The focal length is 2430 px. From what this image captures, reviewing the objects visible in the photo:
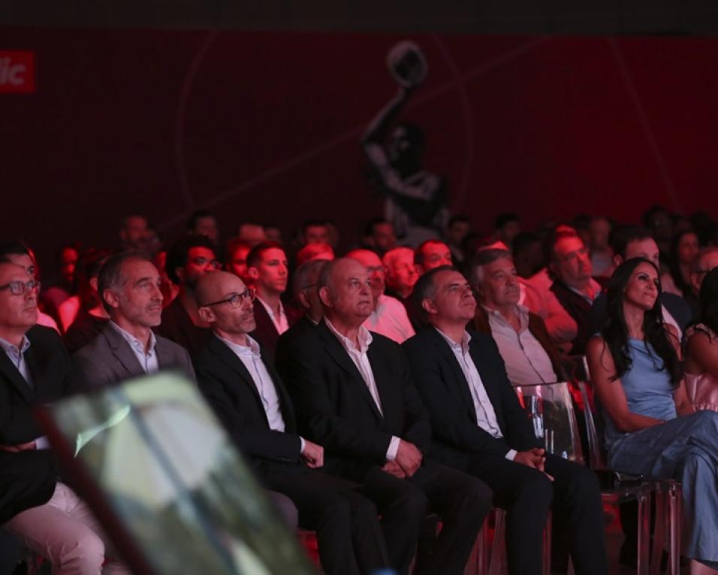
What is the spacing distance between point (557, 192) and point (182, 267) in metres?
9.61

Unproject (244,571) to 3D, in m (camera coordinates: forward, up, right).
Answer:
(2.52, -0.29, -0.12)

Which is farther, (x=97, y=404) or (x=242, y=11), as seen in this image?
(x=242, y=11)

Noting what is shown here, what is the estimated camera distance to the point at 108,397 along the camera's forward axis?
2.51 meters

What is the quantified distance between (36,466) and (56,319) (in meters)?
4.77

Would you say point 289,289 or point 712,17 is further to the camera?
point 712,17

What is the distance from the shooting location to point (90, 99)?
18.4 meters

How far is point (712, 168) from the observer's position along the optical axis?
70.4ft

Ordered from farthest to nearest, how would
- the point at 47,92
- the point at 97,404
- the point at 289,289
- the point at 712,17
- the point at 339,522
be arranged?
the point at 712,17, the point at 47,92, the point at 289,289, the point at 339,522, the point at 97,404

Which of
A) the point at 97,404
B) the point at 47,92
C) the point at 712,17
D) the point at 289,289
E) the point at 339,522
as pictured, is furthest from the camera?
the point at 712,17

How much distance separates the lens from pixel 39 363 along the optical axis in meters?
7.43

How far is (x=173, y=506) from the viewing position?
248cm

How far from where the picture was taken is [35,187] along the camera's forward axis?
18.1 meters

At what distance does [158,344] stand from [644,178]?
13.5 m

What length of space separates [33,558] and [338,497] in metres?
1.01

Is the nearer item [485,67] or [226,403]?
[226,403]

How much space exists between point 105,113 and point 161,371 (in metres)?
15.9

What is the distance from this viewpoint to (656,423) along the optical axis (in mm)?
9297

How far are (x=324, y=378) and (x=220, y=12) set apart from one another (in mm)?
12085

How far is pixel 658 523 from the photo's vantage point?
902 centimetres

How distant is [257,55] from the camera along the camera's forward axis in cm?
1933

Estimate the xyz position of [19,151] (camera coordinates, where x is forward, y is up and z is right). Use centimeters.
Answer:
(1802, 101, -252)

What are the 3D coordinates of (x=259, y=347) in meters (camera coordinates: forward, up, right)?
(8.33, -0.21, -0.34)
